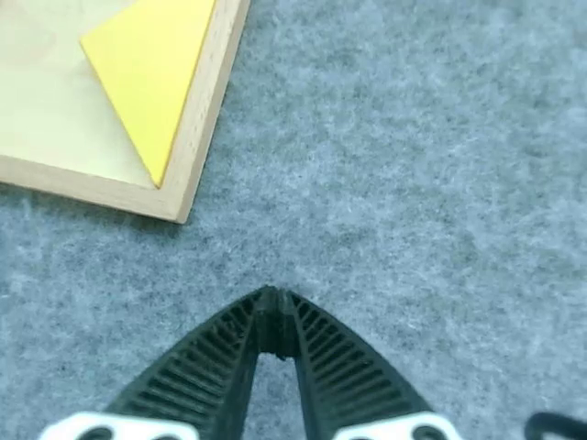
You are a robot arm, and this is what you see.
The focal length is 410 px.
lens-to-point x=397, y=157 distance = 14.2 cm
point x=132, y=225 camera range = 15.2 cm
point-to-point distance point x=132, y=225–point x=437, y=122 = 11.5 cm
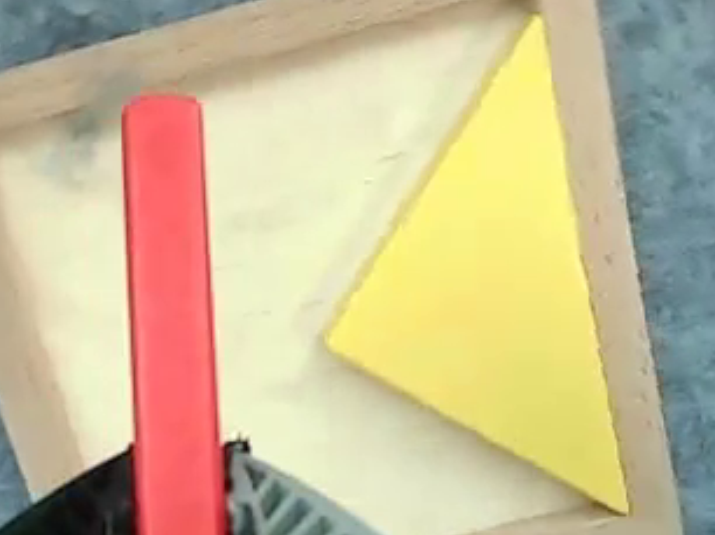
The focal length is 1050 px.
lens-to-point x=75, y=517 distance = 10.9 cm
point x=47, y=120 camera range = 18.7 cm
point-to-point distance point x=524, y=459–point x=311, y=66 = 8.7 cm
